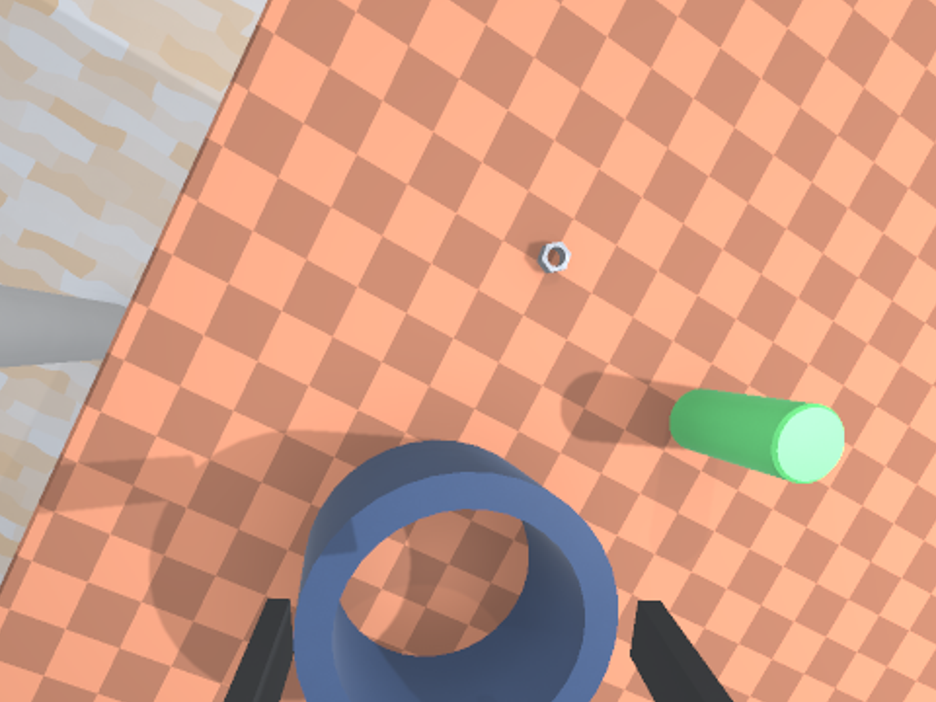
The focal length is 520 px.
Query: Does the direction the gripper faces take it within 0.05 m of the cylinder? Answer yes or no.
Result: no
Query: How much do I need to move up or down, in my own frame, to center the gripper on the nut?
Result: up 0.068 m
Query: Does the spot at pixel [574, 410] appear on the right-hand side relative to the gripper? Answer yes or no.
Result: yes
Query: Compute the distance along the gripper's forward axis from the finger tips to the nut.
Result: 0.110 m
